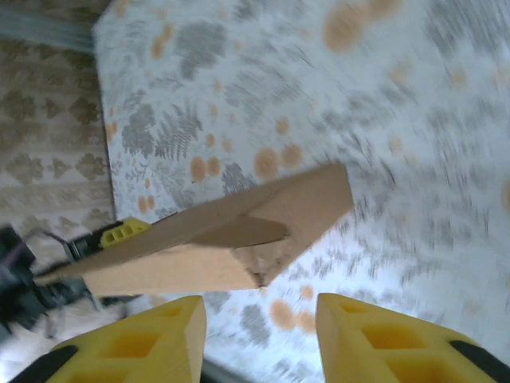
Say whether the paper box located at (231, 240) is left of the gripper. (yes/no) Yes.
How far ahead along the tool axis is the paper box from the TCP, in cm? 8.1 centimeters.
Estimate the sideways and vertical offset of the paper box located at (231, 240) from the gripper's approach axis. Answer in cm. 1.5 centimeters to the left; 3.0 centimeters down.
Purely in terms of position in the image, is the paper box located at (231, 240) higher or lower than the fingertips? Higher.
